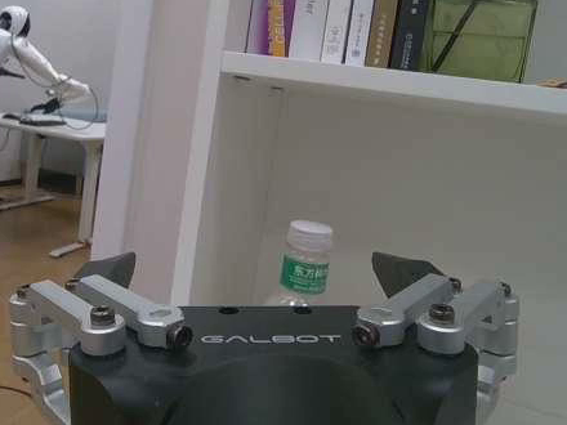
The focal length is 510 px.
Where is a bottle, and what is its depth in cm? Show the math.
Location: (306, 260)
Opposite edges: (283, 260), (326, 274)
Apparent span = √((326 − 283)² + (274 − 260)²) = 45 px
Actual span ≈ 3.9 cm
Depth = focal length × actual span / apparent span = 510 × 3.9 / 45 = 44.2 cm
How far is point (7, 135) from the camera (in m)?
3.877
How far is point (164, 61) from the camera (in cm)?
72.5
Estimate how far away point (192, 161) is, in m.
0.447
